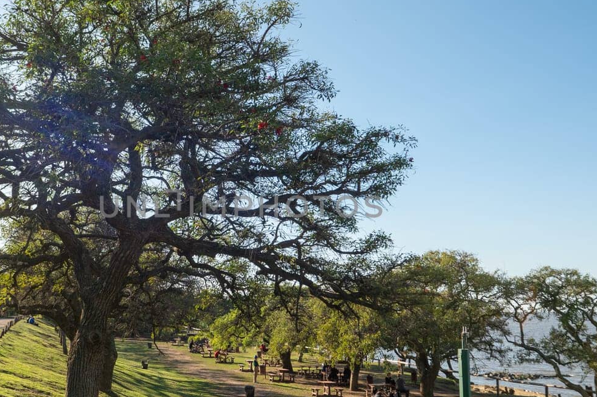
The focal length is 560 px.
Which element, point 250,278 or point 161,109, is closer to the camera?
point 161,109

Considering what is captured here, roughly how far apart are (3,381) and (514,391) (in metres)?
39.6

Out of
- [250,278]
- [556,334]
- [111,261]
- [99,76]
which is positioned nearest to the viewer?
[99,76]

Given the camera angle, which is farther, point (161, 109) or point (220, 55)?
point (220, 55)

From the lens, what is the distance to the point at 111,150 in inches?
364

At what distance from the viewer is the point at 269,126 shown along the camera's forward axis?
31.8ft

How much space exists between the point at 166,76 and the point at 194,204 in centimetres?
249

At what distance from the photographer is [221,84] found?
9.52 metres

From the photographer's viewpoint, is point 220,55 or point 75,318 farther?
point 75,318

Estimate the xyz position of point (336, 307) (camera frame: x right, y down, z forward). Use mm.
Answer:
(752, 2240, 11536)

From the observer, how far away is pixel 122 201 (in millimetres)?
10594

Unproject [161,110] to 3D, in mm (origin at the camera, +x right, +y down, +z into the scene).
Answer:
(-2332, -1493, 9253)

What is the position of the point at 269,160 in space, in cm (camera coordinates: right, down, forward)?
(-55, -70, 1038)

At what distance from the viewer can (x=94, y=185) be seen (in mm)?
9700

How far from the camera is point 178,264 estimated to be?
44.2 feet

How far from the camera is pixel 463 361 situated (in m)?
18.8

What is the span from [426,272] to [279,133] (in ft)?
38.2

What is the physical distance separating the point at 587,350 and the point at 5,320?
57260 mm

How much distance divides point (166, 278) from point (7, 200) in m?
6.06

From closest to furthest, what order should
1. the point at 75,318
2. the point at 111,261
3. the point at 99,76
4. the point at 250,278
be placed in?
1. the point at 99,76
2. the point at 111,261
3. the point at 250,278
4. the point at 75,318

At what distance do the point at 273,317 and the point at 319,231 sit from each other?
23.0m

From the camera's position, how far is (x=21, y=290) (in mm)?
16035

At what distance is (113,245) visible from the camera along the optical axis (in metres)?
16.1
